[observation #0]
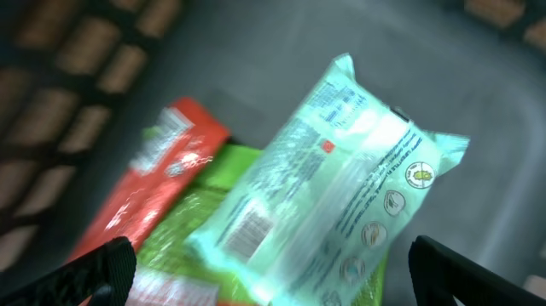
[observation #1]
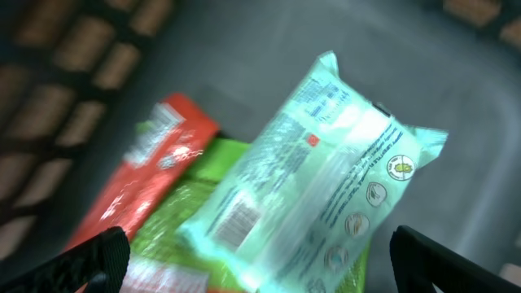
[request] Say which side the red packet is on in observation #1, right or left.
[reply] left
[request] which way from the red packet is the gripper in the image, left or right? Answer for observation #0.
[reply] right
